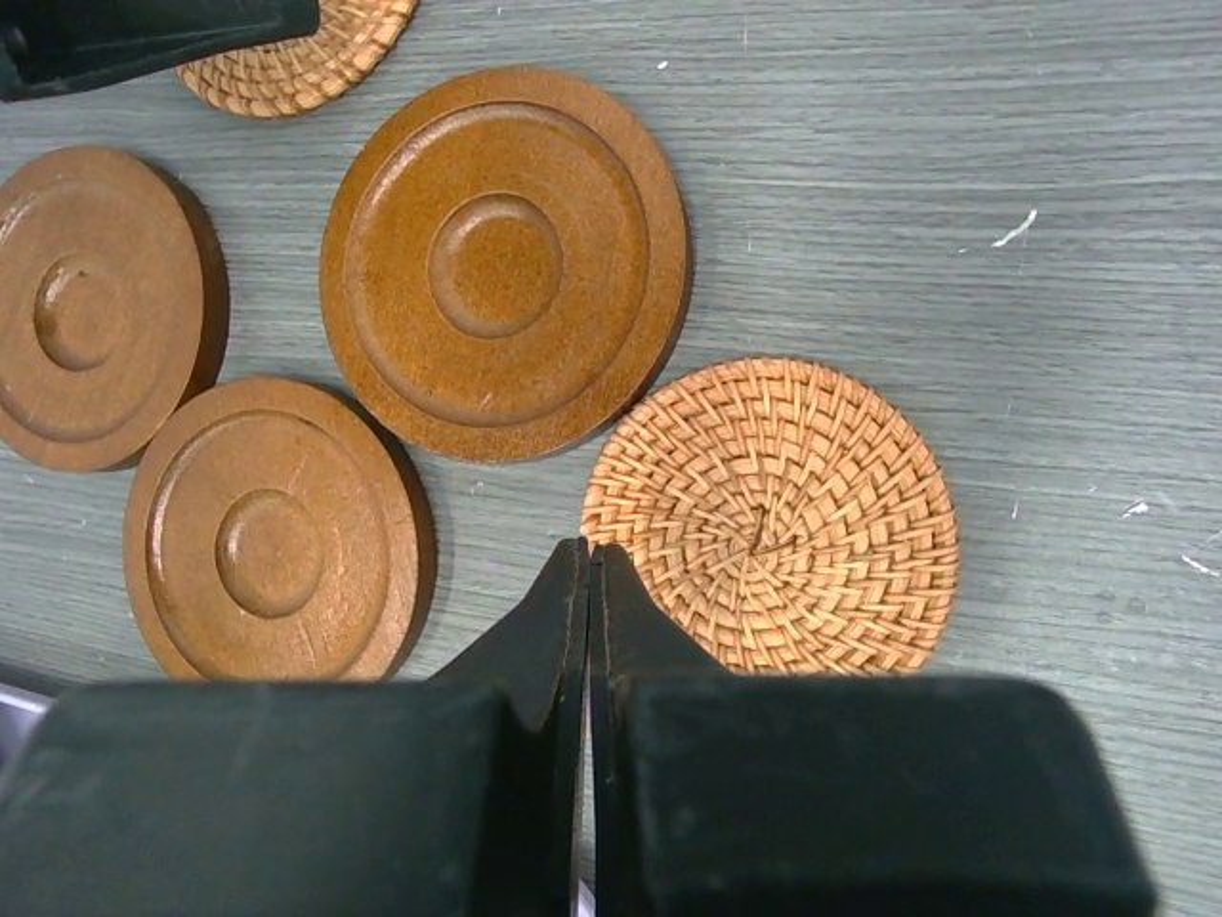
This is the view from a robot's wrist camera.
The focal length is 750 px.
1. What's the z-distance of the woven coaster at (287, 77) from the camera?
roughly 23.0 cm
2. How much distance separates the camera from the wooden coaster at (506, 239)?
roughly 21.1 cm
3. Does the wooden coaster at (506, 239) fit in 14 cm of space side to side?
yes
